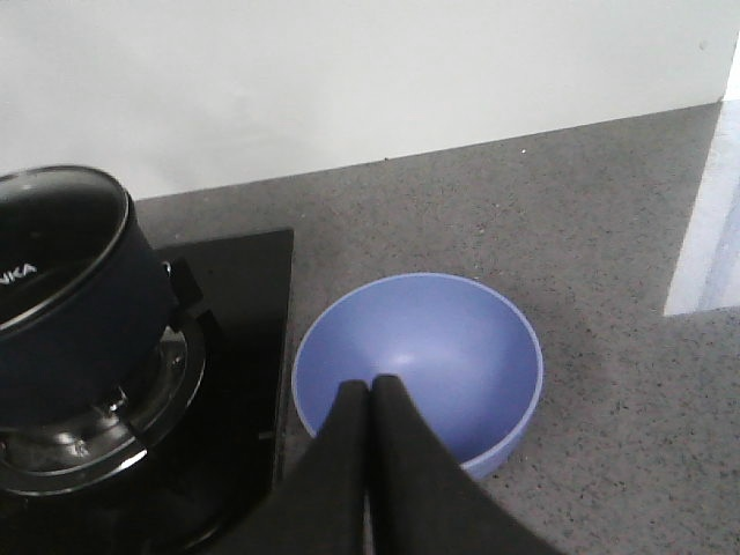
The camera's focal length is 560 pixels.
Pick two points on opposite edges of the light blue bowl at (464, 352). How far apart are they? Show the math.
Physical size ~ 14.9 cm
Edge pixels: (306, 335), (539, 396)
Size in the image = sqrt((539 - 306)**2 + (396 - 335)**2) = 241 px
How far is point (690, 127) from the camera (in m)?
0.58
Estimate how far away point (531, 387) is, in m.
0.32
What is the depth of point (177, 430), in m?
0.41
